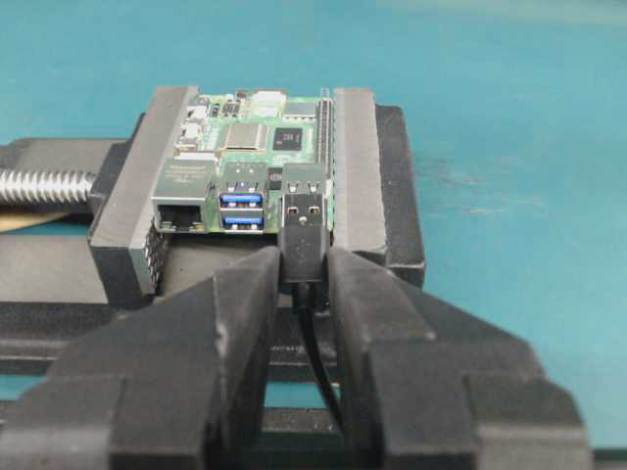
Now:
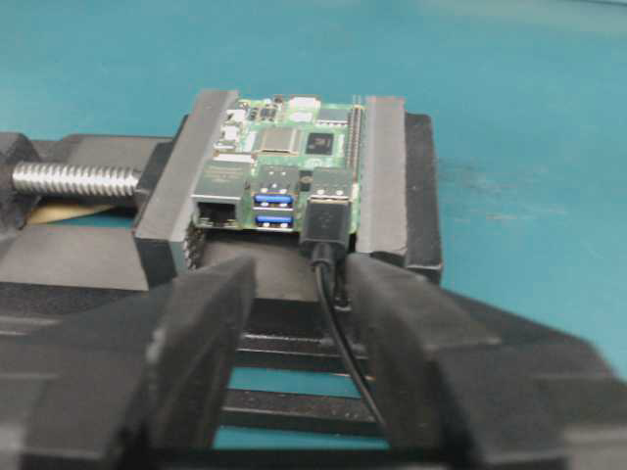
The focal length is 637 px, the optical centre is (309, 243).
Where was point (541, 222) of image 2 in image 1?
[518, 215]
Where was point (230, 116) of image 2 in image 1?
[191, 112]
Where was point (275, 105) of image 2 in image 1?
[238, 100]
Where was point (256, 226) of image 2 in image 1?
[223, 229]
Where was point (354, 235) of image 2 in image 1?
[330, 234]
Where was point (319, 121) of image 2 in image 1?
[286, 116]
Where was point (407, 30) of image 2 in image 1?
[369, 24]
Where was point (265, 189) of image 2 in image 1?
[231, 188]
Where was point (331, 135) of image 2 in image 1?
[299, 130]
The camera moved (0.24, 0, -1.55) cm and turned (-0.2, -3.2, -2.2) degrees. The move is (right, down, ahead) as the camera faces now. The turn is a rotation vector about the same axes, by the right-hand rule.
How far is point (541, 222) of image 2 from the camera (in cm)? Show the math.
In image 1: (518, 215)
Lens distortion: small
Without the rotation = (518, 215) rotated by (0.2, 3.2, 2.2) degrees = (559, 221)
Disparity in x = 559 − 541 = 18 px
Pixels from centre = 559 − 309 = 250 px
Depth = (focal length × move right − pixels from centre × move ahead) / disparity = (637 × 0.24 − 250 × (-1.55)) / 18 = (152.88 − (-387.5)) / 18 = 540.38 / 18 = 30.0 cm
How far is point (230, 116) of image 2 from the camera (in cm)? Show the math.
In image 1: (191, 112)
Lens distortion: small
Without the rotation = (191, 112) rotated by (0.2, 3.2, 2.2) degrees = (232, 107)
Disparity in y = 107 − 116 = -9 px, too small to triangulate
Depth ≈ 26.4 cm
